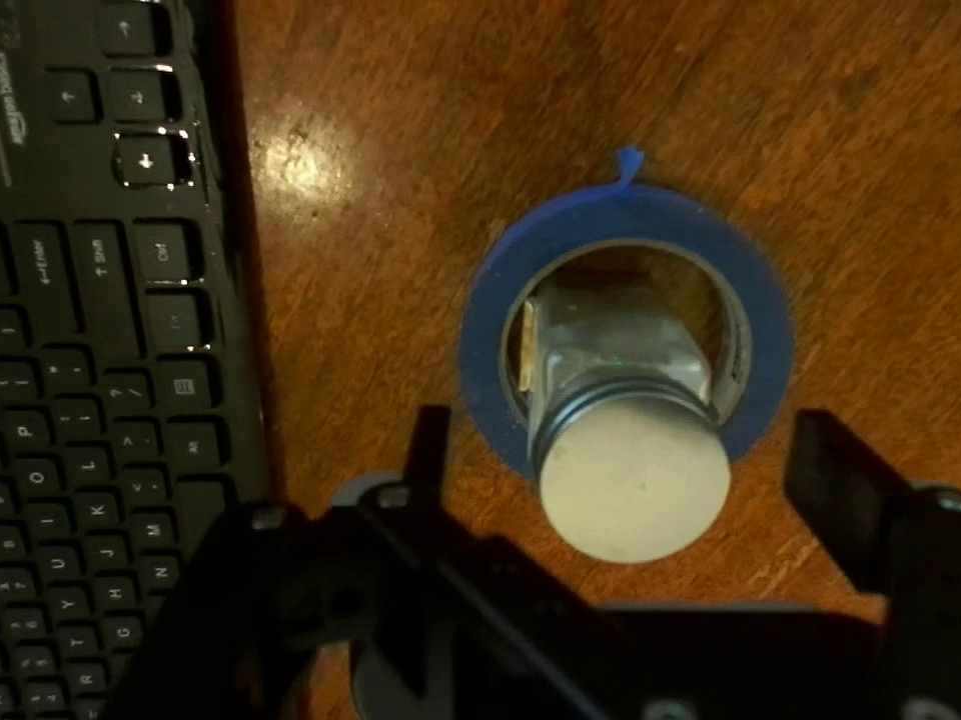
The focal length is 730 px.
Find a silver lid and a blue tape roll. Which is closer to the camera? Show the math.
Silver lid: at (634, 466), depth ~ 16.2 cm
Blue tape roll: at (621, 213), depth ~ 22.4 cm
Compare the depths: 16.2 < 22.4
Closer to the camera: silver lid
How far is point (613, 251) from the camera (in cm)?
25.0
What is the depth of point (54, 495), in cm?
27.6
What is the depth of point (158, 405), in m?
0.263
